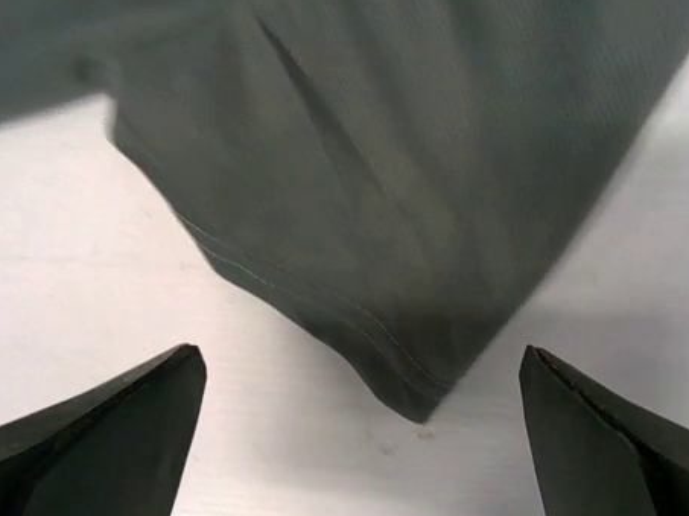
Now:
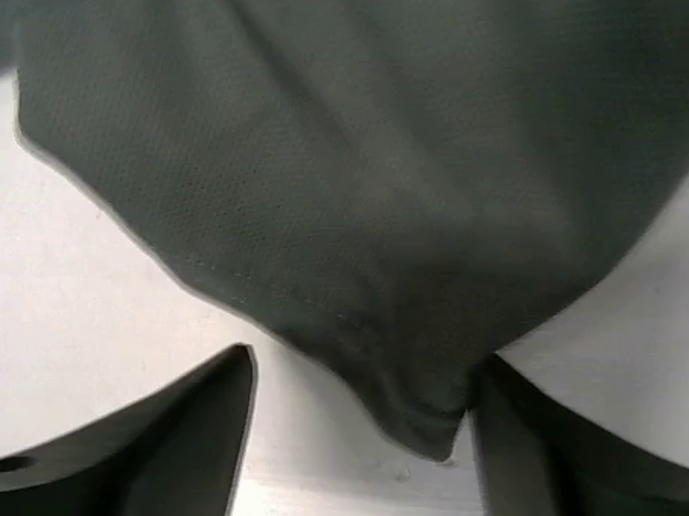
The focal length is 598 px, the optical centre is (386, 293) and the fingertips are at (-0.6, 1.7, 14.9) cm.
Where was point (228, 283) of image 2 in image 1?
[257, 267]
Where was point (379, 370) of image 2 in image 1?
[380, 345]
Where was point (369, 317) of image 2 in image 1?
[371, 304]
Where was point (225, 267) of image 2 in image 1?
[256, 252]
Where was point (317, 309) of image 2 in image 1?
[327, 295]
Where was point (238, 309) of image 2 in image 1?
[259, 293]
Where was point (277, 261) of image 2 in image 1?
[298, 253]
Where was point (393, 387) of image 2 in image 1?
[394, 356]
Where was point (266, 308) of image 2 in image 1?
[286, 291]
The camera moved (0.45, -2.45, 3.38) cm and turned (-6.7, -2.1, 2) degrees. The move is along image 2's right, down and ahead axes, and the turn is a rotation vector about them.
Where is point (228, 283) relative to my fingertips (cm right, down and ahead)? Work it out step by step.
In image 1: (257, 267)
Lens distortion: small
Without the rotation = (257, 267) rotated by (6.7, 2.1, -2) degrees = (276, 201)
Parallax in y = 201 - 283 = -82 px
Pixels from centre = 201 - 293 = -92 px
Depth = (focal length × move down - pixels from centre × move ahead) / parallax = (598 × (-2.45) - (-92) × 3.38) / (-82) = (-1465.1 - (-310.96)) / (-82) = -1154.14 / (-82) = 14.1 cm
Right of the camera = (x - centre x) × depth / focal length = (228 - 386) × 14.1 / 598 = -3.7 cm
Down from the camera = (y - centre y) × depth / focal length = (283 - 293) × 14.1 / 598 = -0.2 cm
From the fingertips = (right, down, depth) - fingertips = (-3.7, -0.2, 14.1) - (-0.6, 1.7, 14.9) = (-3.1, -1.9, -0.8) cm
If I closed now, would that point be between the fingertips? no
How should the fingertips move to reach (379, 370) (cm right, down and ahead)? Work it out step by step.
In image 1: (380, 345)
Lens distortion: small
Without the rotation = (380, 345) rotated by (6.7, 2.1, -2) degrees = (403, 275)
Parallax in y = 275 - 370 = -95 px
Pixels from centre = 275 - 293 = -18 px
Depth = (focal length × move down - pixels from centre × move ahead) / parallax = (598 × (-2.45) - (-18) × 3.38) / (-95) = (-1465.1 - (-60.84)) / (-95) = -1404.26 / (-95) = 14.8 cm
Right of the camera = (x - centre x) × depth / focal length = (379 - 386) × 14.8 / 598 = -0.2 cm
Down from the camera = (y - centre y) × depth / focal length = (370 - 293) × 14.8 / 598 = 1.9 cm
From the fingertips = (right, down, depth) - fingertips = (-0.2, 1.9, 14.8) - (-0.6, 1.7, 14.9) = (0.4, 0.2, -0.1) cm
If I closed now, would that point be between the fingertips? yes
